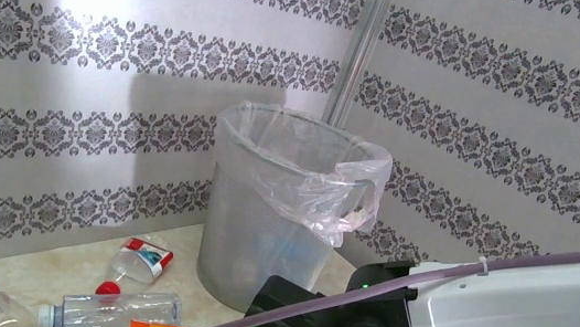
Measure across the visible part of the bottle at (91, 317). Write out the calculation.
Actual size: about 17.8 cm
Edges: (39, 318), (179, 316)
Size in the image = sqrt((179 - 39)^2 + (318 - 316)^2) = 140 px
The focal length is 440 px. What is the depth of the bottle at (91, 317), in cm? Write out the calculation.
Depth = focal length * actual size / size in the image = 440 * 17.8 / 140 = 55.9 cm
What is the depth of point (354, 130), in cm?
96.3
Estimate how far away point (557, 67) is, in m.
0.67
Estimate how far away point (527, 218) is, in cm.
73.3
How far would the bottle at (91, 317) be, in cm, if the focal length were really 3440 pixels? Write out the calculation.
Depth = focal length * actual size / size in the image = 3440 * 17.8 / 140 = 437.4 cm
